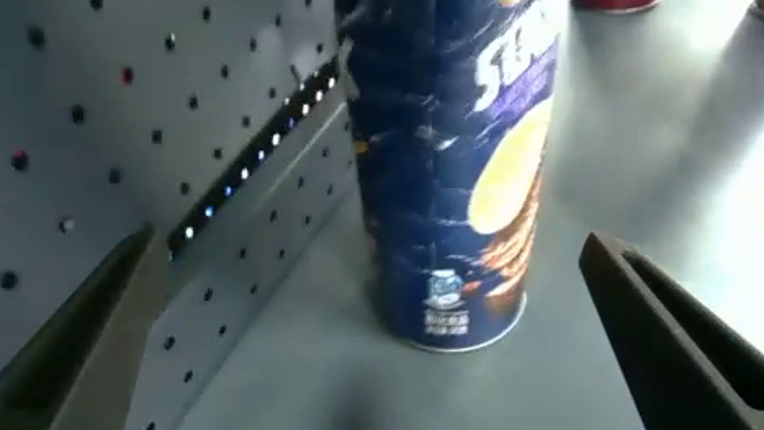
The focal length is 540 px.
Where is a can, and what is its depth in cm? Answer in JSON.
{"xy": [449, 31], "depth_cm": 12.6}
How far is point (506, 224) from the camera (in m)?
0.175
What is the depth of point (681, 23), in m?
0.395
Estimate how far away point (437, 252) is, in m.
0.180
